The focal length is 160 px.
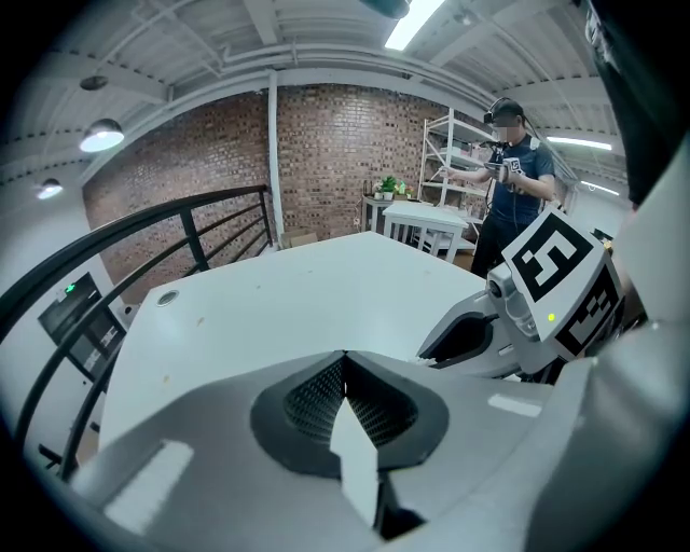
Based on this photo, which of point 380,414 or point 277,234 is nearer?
point 380,414

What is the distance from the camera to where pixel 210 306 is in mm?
261

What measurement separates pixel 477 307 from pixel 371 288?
0.661 ft

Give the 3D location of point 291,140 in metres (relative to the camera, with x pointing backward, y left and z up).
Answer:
(-1.729, 0.701, 1.717)

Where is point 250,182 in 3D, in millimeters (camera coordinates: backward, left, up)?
(-1912, 1313, 1246)

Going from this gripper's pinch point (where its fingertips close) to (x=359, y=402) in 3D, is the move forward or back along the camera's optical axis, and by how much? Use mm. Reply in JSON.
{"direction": "back", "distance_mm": 25}

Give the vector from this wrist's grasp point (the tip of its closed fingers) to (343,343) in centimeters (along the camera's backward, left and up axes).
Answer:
(-10.2, 1.1, -4.3)

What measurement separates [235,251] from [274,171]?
1423mm

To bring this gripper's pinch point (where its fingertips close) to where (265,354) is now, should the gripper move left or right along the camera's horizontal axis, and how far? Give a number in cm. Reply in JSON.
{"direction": "left", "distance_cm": 11.4}

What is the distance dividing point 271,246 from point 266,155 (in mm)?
1259

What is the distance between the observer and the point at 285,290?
0.313 m

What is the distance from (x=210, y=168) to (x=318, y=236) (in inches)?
75.43

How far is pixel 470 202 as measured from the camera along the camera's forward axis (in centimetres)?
242.3

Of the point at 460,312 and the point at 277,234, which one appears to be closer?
the point at 460,312

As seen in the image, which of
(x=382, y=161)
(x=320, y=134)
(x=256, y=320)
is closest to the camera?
(x=256, y=320)

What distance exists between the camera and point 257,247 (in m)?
2.391

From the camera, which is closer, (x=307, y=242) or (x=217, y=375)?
(x=217, y=375)

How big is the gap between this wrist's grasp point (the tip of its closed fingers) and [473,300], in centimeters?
13.5

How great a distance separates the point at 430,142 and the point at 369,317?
284.1 centimetres

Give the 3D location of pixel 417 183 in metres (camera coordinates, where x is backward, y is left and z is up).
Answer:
(-2.223, -1.110, 1.371)

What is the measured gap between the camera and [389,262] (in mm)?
416

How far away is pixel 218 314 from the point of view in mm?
247

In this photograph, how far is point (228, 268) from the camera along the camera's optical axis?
385 mm

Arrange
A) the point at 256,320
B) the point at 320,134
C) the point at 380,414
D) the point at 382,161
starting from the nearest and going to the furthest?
the point at 380,414
the point at 256,320
the point at 320,134
the point at 382,161

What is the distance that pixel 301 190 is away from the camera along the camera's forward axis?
2082 mm

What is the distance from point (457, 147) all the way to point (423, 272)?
2.240 meters

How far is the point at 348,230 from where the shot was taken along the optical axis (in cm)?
247.4
